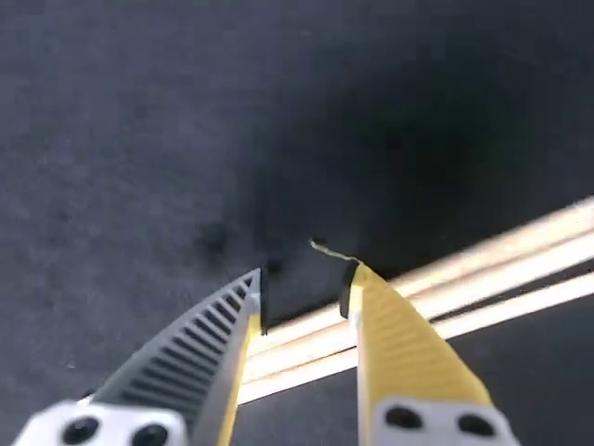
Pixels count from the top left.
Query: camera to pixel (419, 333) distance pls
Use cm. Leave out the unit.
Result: 10.6
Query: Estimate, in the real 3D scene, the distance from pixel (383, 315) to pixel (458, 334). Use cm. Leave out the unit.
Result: 5.7
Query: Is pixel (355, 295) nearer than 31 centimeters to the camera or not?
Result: Yes.
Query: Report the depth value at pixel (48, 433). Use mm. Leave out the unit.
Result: 69
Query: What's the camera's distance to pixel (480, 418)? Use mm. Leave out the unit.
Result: 77
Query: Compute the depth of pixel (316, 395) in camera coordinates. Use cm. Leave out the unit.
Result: 17.2
